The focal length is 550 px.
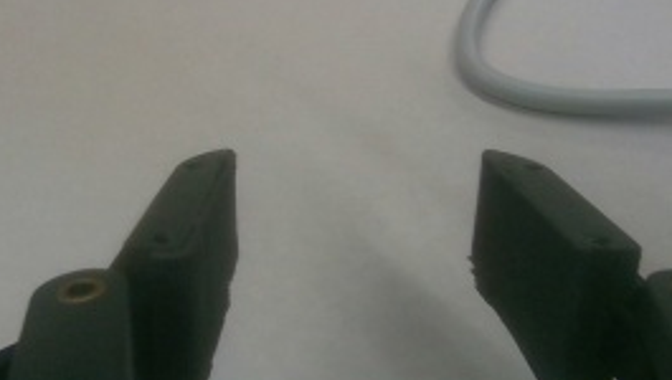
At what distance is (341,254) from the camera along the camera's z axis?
150mm

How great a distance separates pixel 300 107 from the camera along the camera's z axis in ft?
0.57

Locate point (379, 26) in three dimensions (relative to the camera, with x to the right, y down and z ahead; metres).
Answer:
(0.015, -0.056, 0.186)

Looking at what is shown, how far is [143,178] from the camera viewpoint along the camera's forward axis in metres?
0.17

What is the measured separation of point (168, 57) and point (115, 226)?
0.06 meters

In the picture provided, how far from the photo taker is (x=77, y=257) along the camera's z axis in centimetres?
15.5

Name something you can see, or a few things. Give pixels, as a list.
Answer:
- cable [584, 102]

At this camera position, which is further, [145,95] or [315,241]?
[145,95]

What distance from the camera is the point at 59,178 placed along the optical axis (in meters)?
0.17

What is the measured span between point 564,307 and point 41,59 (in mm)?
190

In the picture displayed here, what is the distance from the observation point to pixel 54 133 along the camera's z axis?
0.575ft

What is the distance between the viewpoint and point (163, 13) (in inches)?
7.76

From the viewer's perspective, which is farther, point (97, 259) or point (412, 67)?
point (412, 67)

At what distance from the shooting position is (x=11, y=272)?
154mm

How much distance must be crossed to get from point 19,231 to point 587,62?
18.1cm

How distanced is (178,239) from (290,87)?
111 mm

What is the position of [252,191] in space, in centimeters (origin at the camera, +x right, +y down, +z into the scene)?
(-2.5, 0.0, 16.0)

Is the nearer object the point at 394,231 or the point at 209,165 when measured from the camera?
the point at 209,165
